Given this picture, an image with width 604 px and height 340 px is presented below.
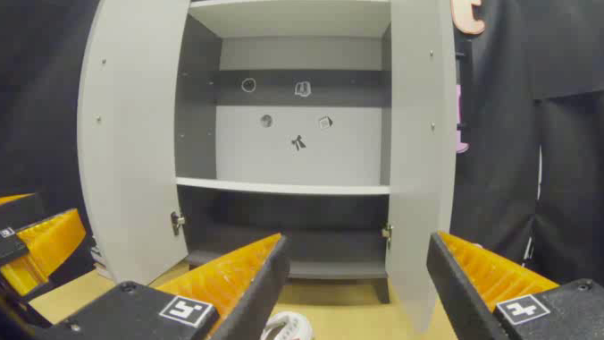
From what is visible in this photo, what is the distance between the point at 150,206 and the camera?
49.2 centimetres

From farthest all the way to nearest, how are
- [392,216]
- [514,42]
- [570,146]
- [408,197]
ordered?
[514,42]
[570,146]
[392,216]
[408,197]

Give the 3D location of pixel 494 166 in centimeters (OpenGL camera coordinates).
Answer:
(78.6, -1.3, -98.8)

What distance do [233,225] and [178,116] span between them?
1.296ft

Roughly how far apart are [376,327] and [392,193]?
0.333 m

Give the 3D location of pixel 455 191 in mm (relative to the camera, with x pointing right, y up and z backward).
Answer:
(607, -119, -1032)

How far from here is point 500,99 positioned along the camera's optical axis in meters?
0.946

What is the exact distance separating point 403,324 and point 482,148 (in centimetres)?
86.0

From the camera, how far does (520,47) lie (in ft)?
2.909

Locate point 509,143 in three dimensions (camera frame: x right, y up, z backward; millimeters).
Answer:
(860, 96, -961)

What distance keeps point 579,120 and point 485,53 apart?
0.527 meters

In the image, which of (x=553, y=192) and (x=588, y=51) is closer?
(x=588, y=51)

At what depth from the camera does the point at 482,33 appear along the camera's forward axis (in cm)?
92.0

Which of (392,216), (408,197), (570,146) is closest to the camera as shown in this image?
(408,197)

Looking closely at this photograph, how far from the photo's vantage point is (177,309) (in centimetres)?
8.0

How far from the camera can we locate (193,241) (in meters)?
0.656

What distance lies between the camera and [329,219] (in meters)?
0.804

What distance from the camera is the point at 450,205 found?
286mm

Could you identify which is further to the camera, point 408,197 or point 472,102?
point 472,102

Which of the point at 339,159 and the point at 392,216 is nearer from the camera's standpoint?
the point at 392,216

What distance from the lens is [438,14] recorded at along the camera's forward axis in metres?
0.258

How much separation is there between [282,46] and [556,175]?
46.25 inches

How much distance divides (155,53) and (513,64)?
51.68 inches
